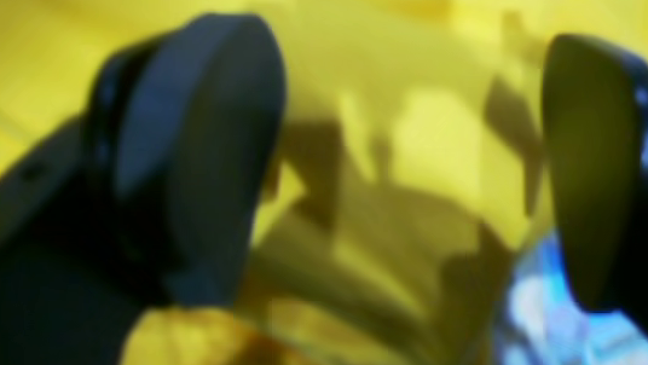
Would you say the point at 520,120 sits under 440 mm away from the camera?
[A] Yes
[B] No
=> [A] Yes
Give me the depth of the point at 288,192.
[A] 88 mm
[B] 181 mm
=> [B] 181 mm
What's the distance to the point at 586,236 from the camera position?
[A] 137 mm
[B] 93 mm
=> [B] 93 mm
